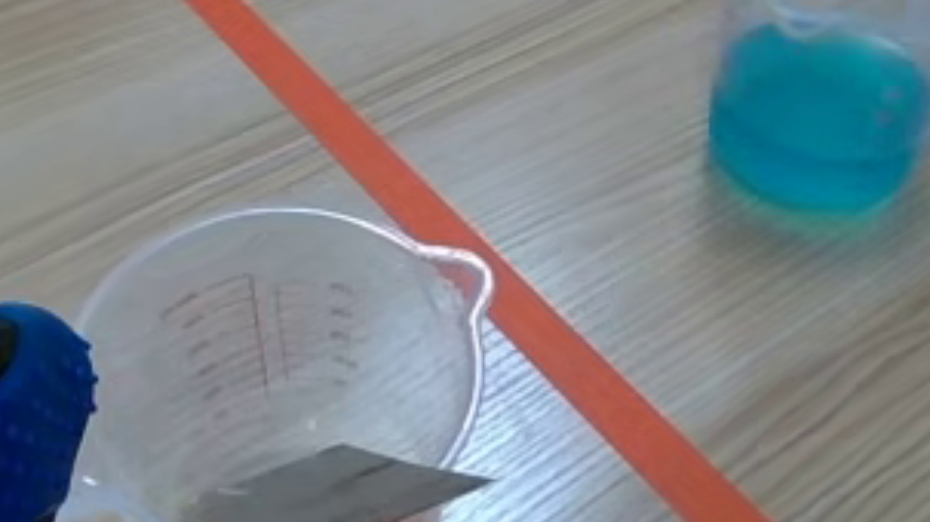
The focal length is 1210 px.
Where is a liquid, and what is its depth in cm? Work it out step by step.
Pixel: (821, 121)
Edge pixels: (713, 116), (928, 125)
Apparent size = √((928 − 713)² + (125 − 116)²) = 215 px
Actual size ≈ 7.1 cm
Depth = focal length × actual size ÷ apparent size = 1210 × 7.1 ÷ 215 = 40.0 cm
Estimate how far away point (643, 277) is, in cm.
40.8
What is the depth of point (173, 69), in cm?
46.8
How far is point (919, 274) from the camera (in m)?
0.415
